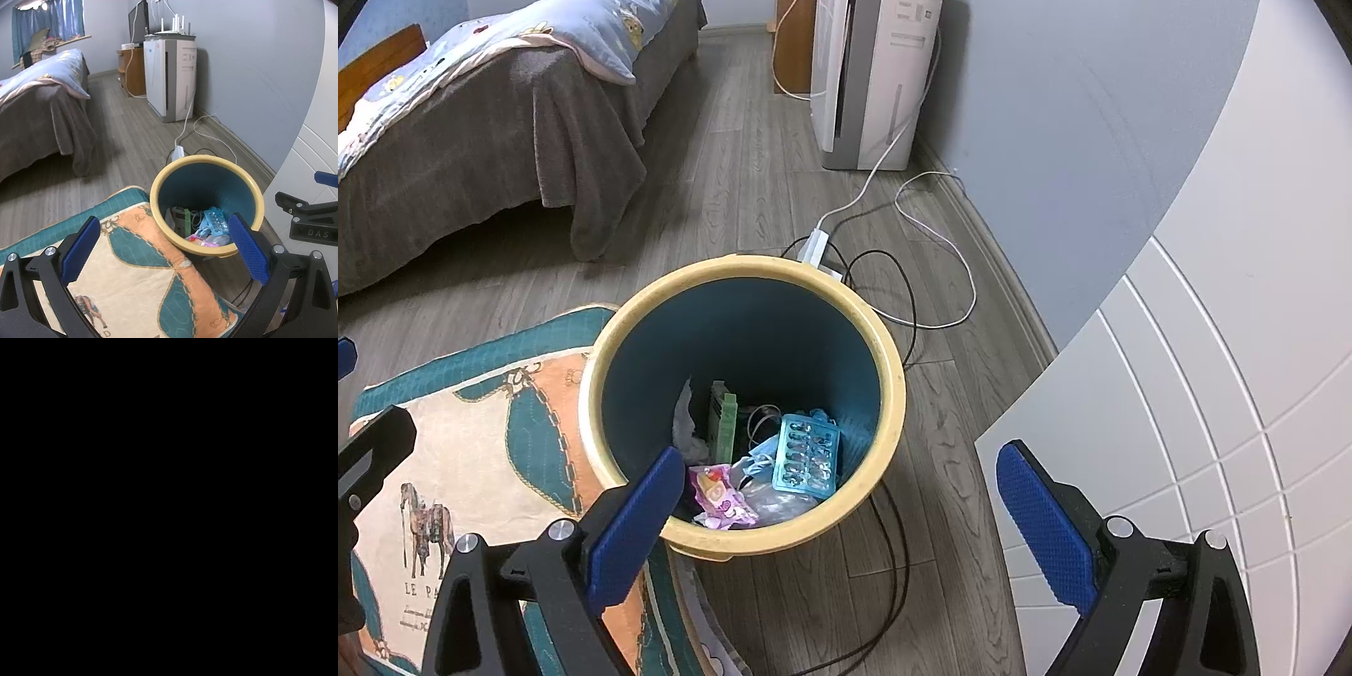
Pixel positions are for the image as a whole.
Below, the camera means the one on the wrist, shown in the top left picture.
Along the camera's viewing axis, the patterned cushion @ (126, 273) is 9 inches out.
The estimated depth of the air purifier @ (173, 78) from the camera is 33 inches.
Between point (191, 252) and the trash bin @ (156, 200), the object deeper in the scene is the trash bin @ (156, 200).
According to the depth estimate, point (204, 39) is 29 inches from the camera.
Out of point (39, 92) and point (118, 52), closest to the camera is point (39, 92).
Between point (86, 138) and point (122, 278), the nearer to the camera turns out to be point (122, 278).
